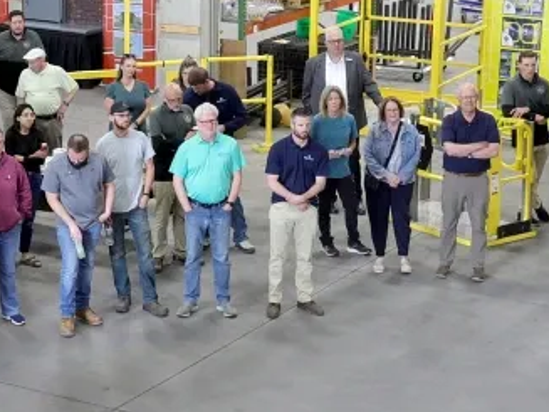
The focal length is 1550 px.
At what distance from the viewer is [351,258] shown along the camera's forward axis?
14306 millimetres

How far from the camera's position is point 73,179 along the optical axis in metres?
12.2

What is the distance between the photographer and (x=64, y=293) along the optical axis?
1225 cm

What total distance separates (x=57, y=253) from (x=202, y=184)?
238 centimetres

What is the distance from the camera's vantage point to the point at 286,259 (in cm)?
1394

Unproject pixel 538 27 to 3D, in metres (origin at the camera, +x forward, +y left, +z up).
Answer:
(18.54, -3.07, 2.08)

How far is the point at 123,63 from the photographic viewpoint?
14.3 meters

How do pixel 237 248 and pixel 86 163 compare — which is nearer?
pixel 86 163

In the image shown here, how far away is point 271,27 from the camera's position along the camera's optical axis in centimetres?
2066

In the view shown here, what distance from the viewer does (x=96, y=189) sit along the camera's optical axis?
40.3ft

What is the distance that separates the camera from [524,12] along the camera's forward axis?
18.6 m

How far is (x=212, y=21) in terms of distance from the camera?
63.9 feet

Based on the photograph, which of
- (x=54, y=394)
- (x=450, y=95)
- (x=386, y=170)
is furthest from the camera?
(x=450, y=95)

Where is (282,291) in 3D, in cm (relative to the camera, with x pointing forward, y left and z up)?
(1332, -7, -73)

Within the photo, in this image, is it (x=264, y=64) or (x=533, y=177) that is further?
(x=264, y=64)

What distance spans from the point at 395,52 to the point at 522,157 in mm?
8038

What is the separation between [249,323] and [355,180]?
2092 mm

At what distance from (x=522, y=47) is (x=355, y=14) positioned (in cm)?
416

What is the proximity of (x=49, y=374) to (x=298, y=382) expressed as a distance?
1846mm

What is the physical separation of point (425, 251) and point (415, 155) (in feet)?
4.71

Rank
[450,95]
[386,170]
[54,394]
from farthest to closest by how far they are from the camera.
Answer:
[450,95]
[386,170]
[54,394]

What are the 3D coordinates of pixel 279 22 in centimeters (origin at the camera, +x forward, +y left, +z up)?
(2080, -6, 243)

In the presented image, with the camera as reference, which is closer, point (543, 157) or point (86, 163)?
point (86, 163)
